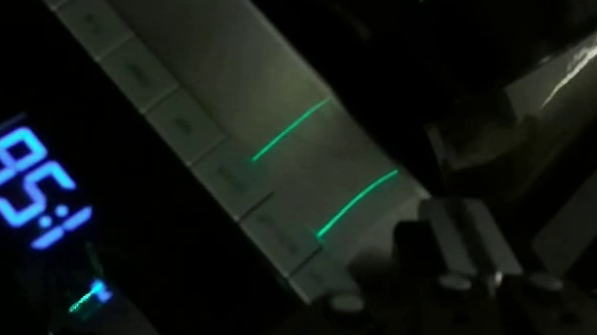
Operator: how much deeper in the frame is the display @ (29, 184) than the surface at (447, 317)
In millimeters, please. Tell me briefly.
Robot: 38 millimetres more distance.
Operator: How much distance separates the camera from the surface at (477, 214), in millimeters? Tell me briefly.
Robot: Its depth is about 161 millimetres.
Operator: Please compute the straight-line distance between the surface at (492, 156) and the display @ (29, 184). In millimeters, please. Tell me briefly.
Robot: ~164 millimetres
